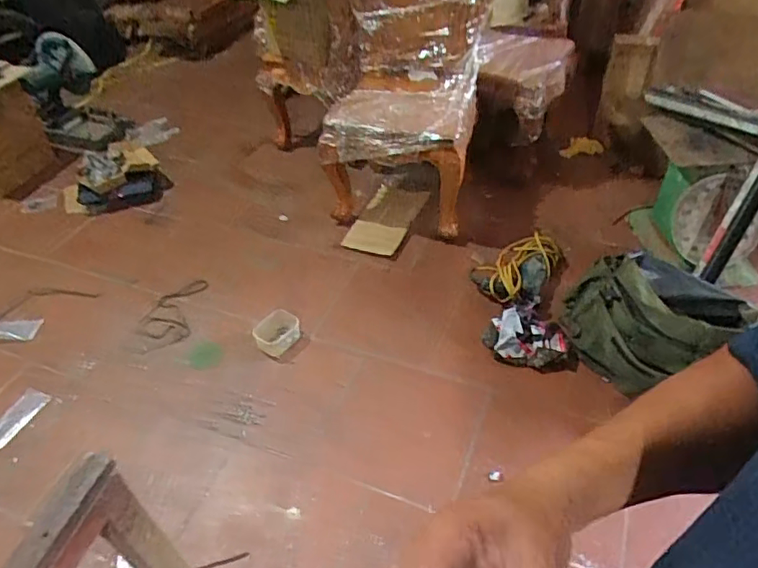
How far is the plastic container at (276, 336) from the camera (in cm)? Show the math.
Endpoints: (259, 349), (295, 315)
Real size ≈ 15.7 cm
Size in pixels = sqrt((295 - 259)^2 + (349 - 315)^2) = 50 px
Focal length ≈ 560 px
Depth = focal length * real size / size in pixels = 560 * 15.7 / 50 = 175.8 cm
